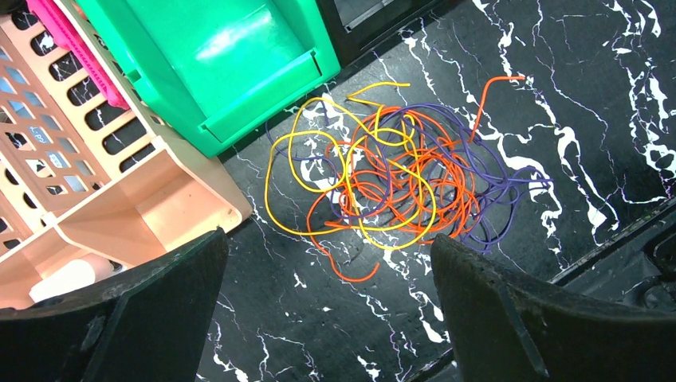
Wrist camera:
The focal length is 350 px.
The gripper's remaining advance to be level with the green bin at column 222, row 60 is 18.0 cm.
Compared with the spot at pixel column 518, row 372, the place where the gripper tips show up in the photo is higher.
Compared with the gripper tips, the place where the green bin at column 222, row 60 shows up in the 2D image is higher.
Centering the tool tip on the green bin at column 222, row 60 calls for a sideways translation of 8.7 cm left.
